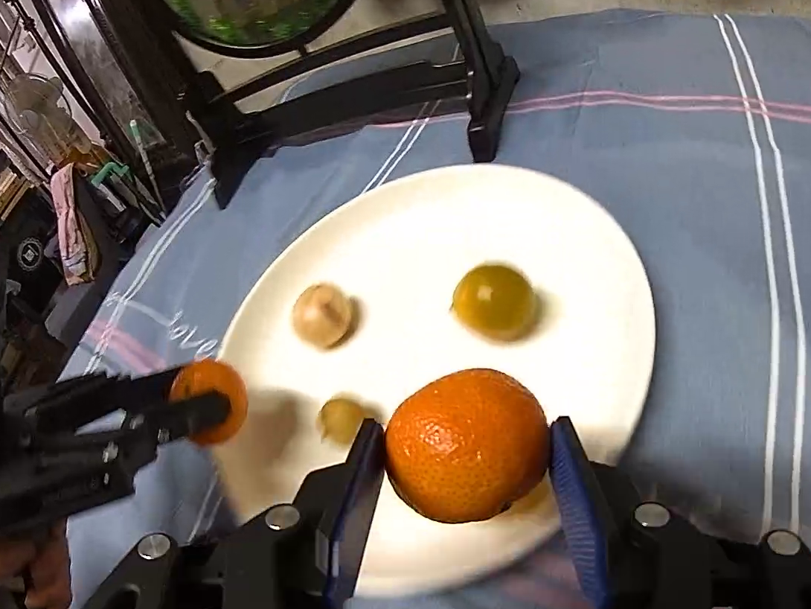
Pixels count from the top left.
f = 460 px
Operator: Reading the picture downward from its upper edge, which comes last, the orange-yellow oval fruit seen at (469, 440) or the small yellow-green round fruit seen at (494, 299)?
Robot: the orange-yellow oval fruit
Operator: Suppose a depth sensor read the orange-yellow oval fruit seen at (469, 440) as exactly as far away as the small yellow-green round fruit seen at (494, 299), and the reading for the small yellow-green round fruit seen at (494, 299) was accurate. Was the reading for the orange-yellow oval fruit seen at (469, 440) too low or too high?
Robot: too high
